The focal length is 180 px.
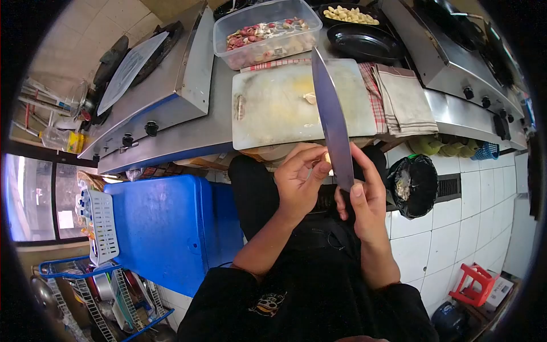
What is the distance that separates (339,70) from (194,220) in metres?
0.667

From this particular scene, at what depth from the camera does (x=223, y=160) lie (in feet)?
2.440

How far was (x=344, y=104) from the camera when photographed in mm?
364

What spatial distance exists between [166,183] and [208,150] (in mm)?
235

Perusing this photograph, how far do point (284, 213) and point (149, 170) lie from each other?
0.745 m

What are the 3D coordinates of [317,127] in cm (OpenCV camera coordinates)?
(10.0, -11.2, 37.7)

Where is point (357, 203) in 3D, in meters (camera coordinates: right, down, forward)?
(0.109, 0.034, 0.204)

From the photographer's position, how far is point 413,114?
1.049ft

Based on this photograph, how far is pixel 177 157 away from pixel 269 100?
16.29 inches

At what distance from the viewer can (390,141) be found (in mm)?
490

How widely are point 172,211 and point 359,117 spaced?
27.88 inches

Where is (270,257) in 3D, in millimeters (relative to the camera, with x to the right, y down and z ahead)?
(-5, 168, 339)

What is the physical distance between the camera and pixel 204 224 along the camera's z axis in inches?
24.53

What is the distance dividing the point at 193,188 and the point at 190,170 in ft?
1.518

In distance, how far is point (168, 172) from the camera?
82.7cm

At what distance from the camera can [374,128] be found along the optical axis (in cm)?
35.0

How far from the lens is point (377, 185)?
216 millimetres

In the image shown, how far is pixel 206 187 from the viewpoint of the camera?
67.7cm
